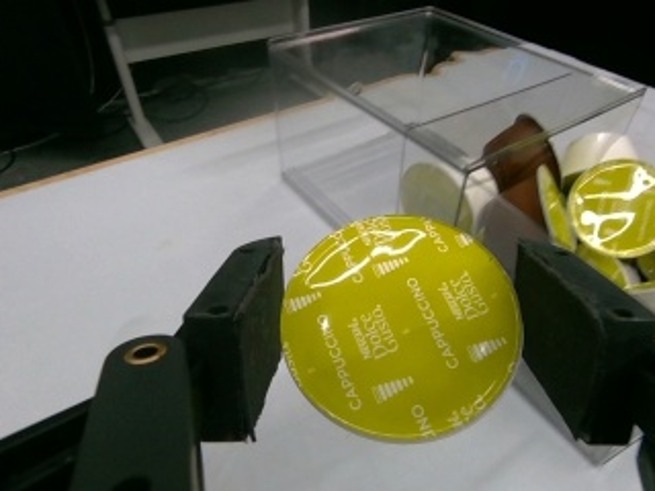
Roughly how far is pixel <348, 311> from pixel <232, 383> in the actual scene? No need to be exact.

My estimate is 0.03 m.

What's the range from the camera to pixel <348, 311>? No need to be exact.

It's 0.10 m away.

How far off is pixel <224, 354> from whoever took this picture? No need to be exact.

Roughly 0.07 m.

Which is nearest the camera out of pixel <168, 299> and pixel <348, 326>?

Pixel <348, 326> is the nearer one.

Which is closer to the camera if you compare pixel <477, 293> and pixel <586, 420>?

Pixel <586, 420>, I think.

